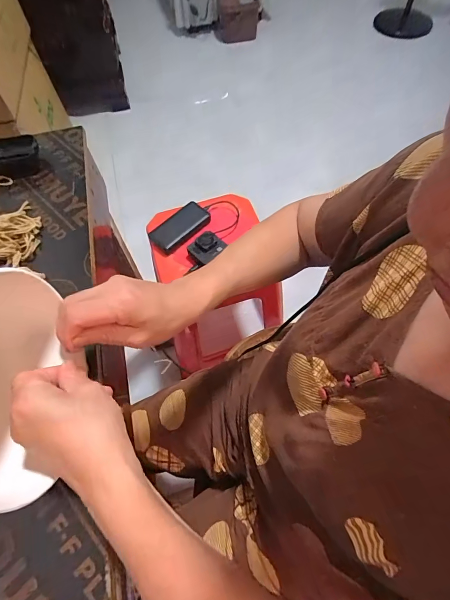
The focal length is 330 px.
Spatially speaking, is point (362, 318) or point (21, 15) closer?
point (362, 318)

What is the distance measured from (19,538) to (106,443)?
0.12m

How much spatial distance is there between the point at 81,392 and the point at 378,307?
23.9 centimetres

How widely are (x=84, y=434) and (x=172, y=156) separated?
2137 mm

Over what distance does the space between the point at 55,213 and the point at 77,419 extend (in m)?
0.30

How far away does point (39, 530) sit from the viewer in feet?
0.88

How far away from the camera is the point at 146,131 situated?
1.93 m

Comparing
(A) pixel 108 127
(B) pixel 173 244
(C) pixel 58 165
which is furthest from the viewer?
(A) pixel 108 127

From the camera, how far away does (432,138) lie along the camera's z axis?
0.28 meters

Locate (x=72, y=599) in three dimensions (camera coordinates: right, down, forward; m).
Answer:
(-0.112, 0.221, 0.246)

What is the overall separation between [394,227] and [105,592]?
0.36 metres

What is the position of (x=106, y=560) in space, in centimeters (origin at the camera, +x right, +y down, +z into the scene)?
(-9.2, 20.2, 25.9)

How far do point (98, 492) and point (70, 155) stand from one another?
453mm

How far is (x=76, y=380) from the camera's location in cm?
27.1

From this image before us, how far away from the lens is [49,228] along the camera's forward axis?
0.42 m

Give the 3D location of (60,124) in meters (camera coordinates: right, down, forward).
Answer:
(-0.751, -0.802, 1.525)

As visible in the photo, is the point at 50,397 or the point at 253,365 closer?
the point at 50,397

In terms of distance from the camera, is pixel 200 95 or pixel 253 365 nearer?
pixel 253 365

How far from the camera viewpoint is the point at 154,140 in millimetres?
1982

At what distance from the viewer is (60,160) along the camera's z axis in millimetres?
490

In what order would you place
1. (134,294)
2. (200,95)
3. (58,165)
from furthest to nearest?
(200,95) > (58,165) > (134,294)

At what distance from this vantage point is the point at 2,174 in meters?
0.47

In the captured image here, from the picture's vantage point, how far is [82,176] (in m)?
0.47
